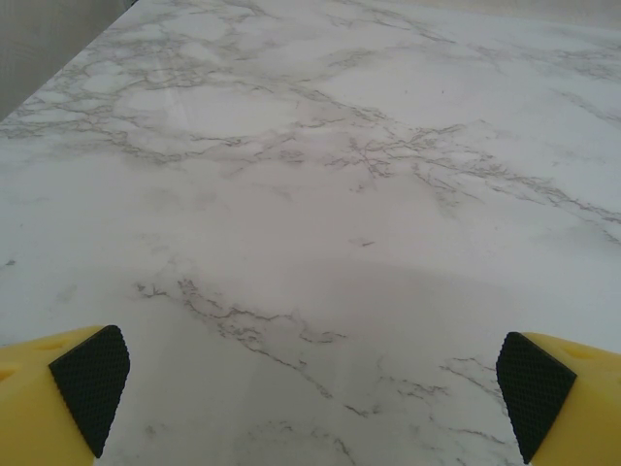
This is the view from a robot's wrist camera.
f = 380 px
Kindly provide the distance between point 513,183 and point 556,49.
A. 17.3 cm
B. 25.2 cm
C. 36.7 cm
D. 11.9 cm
A

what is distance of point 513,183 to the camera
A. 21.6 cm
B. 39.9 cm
A

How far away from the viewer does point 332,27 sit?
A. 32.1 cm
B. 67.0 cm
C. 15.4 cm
A

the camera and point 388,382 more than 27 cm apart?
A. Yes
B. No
B

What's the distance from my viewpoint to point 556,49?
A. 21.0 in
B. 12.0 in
B

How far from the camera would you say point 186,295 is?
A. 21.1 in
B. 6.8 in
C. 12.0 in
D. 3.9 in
B

